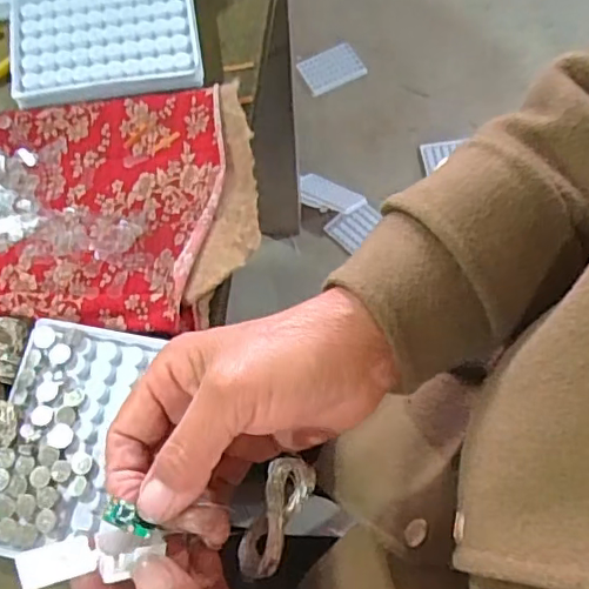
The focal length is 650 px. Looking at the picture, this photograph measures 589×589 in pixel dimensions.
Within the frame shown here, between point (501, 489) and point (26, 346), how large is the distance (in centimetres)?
26.8

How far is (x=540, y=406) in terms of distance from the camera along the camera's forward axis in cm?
23.0

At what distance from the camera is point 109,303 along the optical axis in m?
0.389

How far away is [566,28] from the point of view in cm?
140.1

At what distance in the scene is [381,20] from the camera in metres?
1.414

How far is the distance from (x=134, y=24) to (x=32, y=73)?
0.079 m

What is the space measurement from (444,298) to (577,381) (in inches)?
2.88

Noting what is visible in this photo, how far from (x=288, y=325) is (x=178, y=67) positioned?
0.842 feet

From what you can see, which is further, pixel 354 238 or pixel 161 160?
pixel 354 238

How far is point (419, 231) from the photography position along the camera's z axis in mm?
283

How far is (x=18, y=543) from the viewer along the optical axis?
0.331 metres

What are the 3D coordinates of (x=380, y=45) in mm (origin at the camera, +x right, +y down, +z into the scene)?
(179, -521, 1392)

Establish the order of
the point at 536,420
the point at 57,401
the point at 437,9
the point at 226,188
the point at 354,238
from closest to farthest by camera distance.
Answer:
the point at 536,420 < the point at 57,401 < the point at 226,188 < the point at 354,238 < the point at 437,9

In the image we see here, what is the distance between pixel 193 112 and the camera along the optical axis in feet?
1.432

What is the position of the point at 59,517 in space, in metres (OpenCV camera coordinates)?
(-0.123, 0.117, 0.336)

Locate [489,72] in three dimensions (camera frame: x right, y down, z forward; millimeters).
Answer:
(394, -449, 1351)

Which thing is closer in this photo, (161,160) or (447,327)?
(447,327)

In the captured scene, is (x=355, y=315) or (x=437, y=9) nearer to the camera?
(x=355, y=315)

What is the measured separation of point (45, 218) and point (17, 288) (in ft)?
0.168

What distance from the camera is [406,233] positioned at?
28.6 centimetres

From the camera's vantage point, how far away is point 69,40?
1.492ft

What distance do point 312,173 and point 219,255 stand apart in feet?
2.808

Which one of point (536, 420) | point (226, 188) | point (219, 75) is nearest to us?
point (536, 420)
